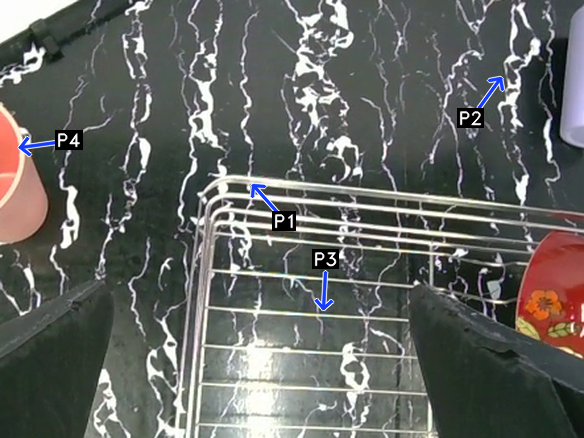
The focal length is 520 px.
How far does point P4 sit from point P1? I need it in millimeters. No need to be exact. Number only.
208
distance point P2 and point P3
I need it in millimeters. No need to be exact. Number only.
309
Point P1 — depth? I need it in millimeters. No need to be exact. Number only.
461
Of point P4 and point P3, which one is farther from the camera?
point P3
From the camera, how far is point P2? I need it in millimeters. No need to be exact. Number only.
547
